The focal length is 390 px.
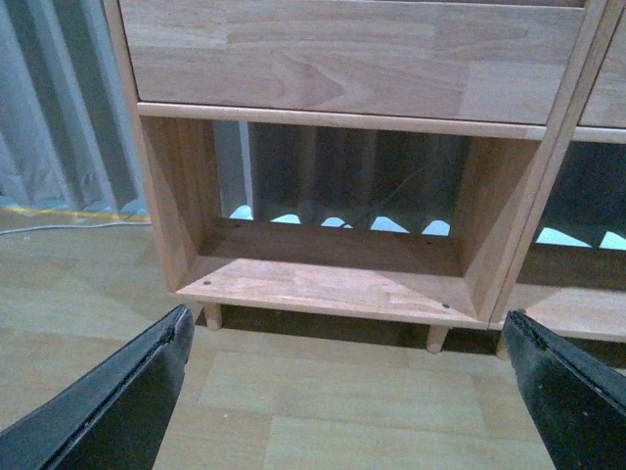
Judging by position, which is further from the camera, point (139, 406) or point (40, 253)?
point (40, 253)

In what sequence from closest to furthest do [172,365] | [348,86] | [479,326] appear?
[172,365]
[348,86]
[479,326]

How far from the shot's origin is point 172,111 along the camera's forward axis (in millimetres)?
517

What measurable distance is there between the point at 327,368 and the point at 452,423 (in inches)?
9.49

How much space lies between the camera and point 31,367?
73.1 cm

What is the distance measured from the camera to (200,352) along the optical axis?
0.794 metres

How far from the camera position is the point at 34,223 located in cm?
113.1

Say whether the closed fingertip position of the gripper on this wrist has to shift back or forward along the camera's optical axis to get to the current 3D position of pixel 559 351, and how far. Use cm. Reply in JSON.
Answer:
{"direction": "back", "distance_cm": 2.0}

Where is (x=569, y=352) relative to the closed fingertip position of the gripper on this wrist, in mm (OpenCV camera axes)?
(45, 2, -21)

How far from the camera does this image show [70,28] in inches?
34.69

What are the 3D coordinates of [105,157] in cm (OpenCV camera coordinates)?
(-55.4, -22.3, 103.6)

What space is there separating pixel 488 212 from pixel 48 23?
1.052 metres

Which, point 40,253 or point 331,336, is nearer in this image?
point 331,336

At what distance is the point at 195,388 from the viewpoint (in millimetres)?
715

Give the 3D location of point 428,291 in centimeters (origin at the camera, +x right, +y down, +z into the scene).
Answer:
(22.1, 9.6, 74.2)

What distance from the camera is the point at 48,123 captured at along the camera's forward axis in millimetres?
1006

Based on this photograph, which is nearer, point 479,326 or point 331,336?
point 479,326

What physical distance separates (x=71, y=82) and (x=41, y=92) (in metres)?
0.113

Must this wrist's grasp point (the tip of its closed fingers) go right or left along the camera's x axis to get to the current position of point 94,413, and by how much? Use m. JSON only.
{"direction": "left", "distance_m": 0.045}

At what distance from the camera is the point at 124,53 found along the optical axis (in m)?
0.492

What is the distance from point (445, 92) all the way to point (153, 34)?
365 mm

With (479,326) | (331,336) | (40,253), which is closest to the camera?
(479,326)

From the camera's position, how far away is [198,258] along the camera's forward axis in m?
0.813

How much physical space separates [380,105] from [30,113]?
100.6 centimetres

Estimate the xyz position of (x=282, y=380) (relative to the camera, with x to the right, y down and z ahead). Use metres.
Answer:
(-0.058, 0.264, 0.736)

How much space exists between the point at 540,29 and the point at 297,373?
0.650 meters

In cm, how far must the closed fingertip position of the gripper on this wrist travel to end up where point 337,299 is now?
62.8
